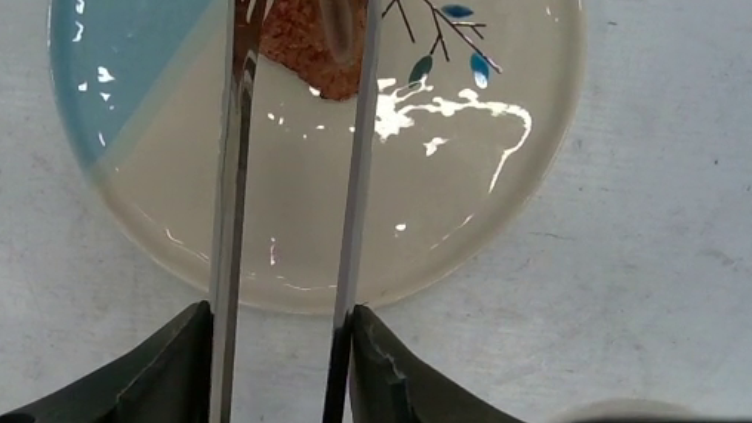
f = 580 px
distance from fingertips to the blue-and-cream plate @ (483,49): 0.14 metres
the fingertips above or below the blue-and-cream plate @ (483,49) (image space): below
